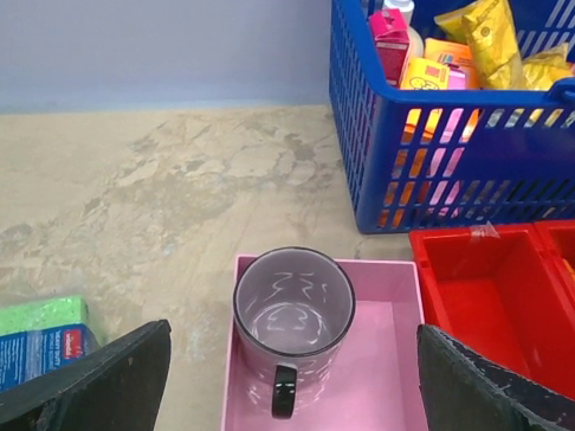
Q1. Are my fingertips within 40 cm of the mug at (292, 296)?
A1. Yes.

